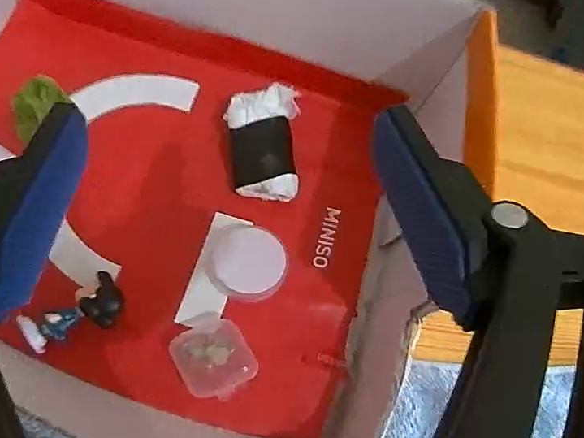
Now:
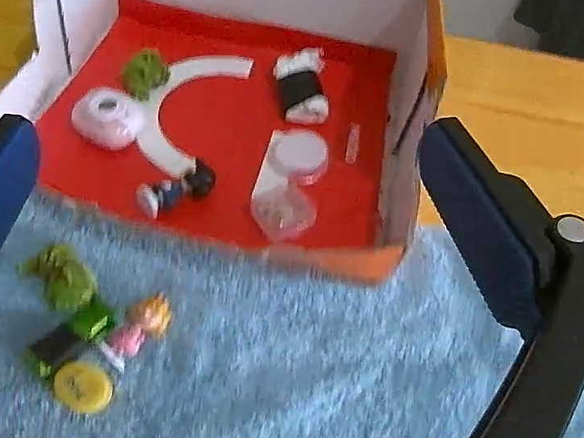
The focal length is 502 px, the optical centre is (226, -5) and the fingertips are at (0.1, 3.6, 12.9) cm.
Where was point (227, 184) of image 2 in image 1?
[142, 297]
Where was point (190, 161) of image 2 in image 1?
[92, 264]
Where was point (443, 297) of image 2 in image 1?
out of view
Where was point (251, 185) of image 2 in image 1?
[176, 301]
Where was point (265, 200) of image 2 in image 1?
[192, 331]
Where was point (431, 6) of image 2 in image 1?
[478, 62]
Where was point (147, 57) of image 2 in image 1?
[40, 88]
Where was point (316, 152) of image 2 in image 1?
[272, 259]
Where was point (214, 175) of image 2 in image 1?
[123, 297]
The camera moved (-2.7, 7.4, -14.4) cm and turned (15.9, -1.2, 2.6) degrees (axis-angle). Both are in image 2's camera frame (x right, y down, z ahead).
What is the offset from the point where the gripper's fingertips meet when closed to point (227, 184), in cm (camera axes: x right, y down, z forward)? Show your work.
Same point in image 1: (142, 297)
Lens distortion: too large to triangulate
Depth ≈ 31.6 cm
Right of the camera ≈ 0.1 cm
Down from the camera ≈ 12.5 cm
Offset = (right, down, depth) - fingertips = (0.1, 12.5, 31.6) - (0.1, 3.6, 12.9) = (0.0, 8.9, 18.7) cm
Between the fingers? no
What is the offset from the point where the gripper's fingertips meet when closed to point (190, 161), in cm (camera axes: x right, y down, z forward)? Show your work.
Same point in image 1: (92, 264)
Lens distortion: large, but it mostly cancels out here
Without the rotation = (92, 264) rotated by (-15.9, 1.2, -2.6) degrees = (93, 486)
Parallax in y = 486 - 161 = 325 px
Pixels from centre = 486 - (-5) = 491 px
Depth = (focal length · move down - pixels from centre · move ahead) / parallax = (502 · 7.4 - 491 · (-14.4)) / 325 = (3714.8 - (-7070.4)) / 325 = 10785.2 / 325 = 33.2 cm
Right of the camera ≈ -2.5 cm
Down from the camera ≈ 11.4 cm
Offset = (right, down, depth) - fingertips = (-2.5, 11.4, 33.2) - (0.1, 3.6, 12.9) = (-2.6, 7.8, 20.3) cm
Between the fingers? no
